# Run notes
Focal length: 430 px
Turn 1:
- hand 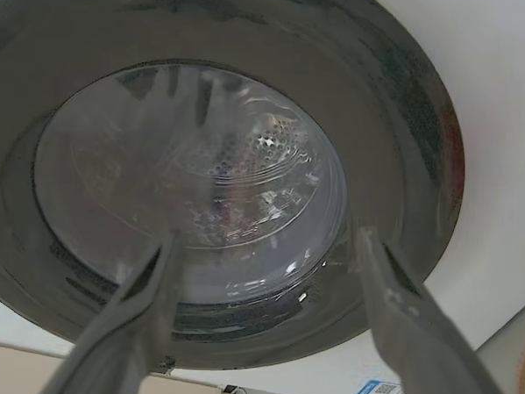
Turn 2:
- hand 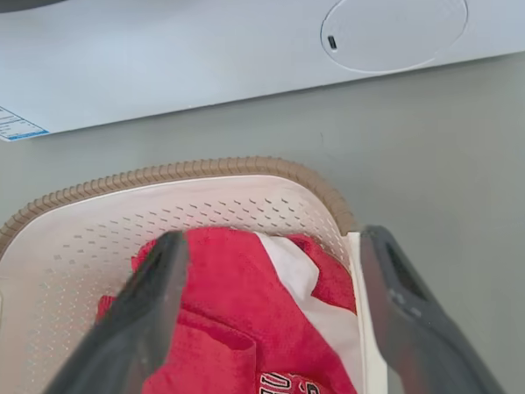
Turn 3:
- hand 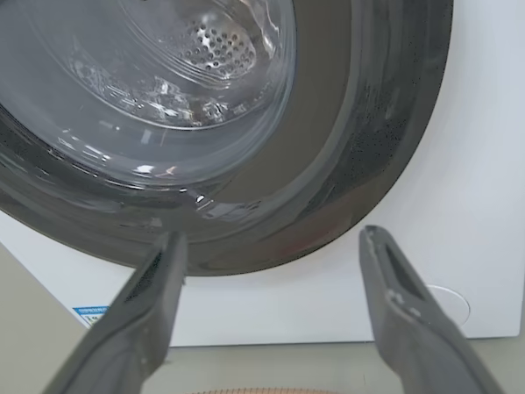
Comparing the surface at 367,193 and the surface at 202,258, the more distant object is the surface at 202,258.
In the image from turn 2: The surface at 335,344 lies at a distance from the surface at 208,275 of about 100 millimeters.
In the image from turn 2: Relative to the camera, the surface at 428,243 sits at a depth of 347 millimeters.
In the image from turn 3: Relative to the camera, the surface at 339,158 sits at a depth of 286 millimeters.
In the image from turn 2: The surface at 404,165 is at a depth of 366 millimeters.
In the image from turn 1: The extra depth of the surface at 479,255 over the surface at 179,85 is 83 millimeters.
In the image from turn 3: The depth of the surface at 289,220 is 336 millimeters.
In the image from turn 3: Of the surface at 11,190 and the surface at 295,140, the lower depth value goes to the surface at 295,140.
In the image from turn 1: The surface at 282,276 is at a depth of 464 millimeters.
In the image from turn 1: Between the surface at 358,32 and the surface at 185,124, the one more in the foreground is the surface at 358,32.
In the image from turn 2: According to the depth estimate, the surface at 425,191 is 357 millimeters from the camera.
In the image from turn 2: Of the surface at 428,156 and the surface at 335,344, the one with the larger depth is the surface at 428,156.
